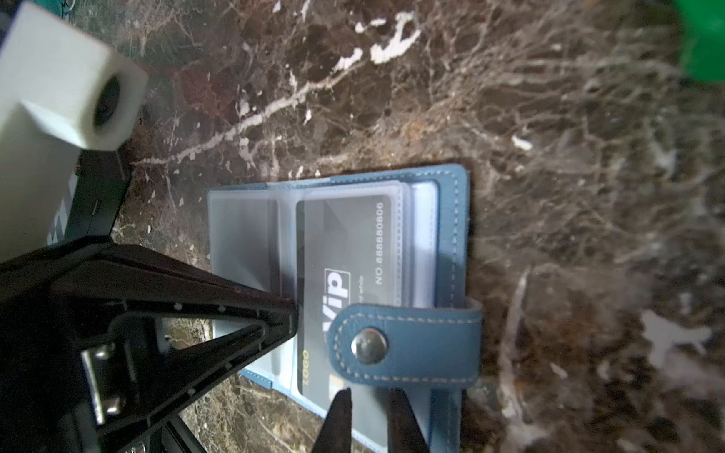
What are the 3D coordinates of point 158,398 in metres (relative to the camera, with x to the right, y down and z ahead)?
(-0.079, 0.063, 0.106)

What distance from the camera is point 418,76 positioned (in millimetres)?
105

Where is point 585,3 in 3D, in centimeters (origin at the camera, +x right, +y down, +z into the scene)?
(5.9, -5.5, 7.7)

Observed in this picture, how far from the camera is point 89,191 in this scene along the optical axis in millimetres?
270

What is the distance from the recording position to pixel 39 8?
3.14 inches

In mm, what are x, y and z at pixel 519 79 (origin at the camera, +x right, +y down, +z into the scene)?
(47, -41, 85)

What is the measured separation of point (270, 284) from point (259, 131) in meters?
0.079

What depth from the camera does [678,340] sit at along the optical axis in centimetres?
6.4

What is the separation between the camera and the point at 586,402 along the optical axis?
0.241ft

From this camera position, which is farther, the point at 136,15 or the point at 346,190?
the point at 136,15

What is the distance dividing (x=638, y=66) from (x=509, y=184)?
1.48 inches

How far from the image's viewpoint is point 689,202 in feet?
0.210

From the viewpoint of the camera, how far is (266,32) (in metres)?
0.156

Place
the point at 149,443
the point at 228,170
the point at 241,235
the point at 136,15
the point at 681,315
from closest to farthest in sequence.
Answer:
the point at 681,315
the point at 241,235
the point at 228,170
the point at 149,443
the point at 136,15

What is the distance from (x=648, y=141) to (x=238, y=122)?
18.1 cm

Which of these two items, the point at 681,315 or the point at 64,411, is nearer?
the point at 681,315

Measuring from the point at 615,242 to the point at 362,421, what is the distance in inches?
4.05

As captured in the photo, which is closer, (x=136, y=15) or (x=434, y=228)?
(x=434, y=228)

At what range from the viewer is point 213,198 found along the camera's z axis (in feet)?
0.582

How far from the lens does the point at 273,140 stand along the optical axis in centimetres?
15.3

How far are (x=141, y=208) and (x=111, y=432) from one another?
8.73 inches

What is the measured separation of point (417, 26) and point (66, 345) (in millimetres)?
152

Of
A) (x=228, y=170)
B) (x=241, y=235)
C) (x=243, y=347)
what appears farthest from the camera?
(x=228, y=170)
